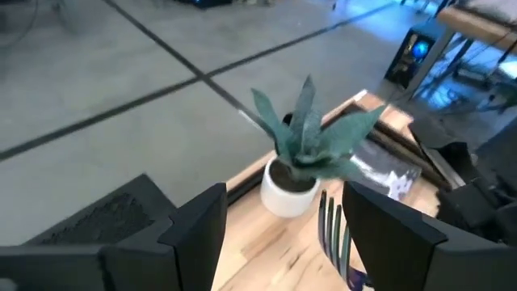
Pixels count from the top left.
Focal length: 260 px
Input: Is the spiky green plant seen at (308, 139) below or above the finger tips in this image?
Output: Above
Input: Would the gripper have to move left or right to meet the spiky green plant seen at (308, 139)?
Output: Right
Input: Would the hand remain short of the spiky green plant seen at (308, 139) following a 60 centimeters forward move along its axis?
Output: No
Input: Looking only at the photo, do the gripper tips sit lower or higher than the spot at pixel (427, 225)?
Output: Higher
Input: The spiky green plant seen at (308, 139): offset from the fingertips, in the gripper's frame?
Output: Right 6.2 centimeters, down 6.9 centimeters and forward 28.5 centimeters
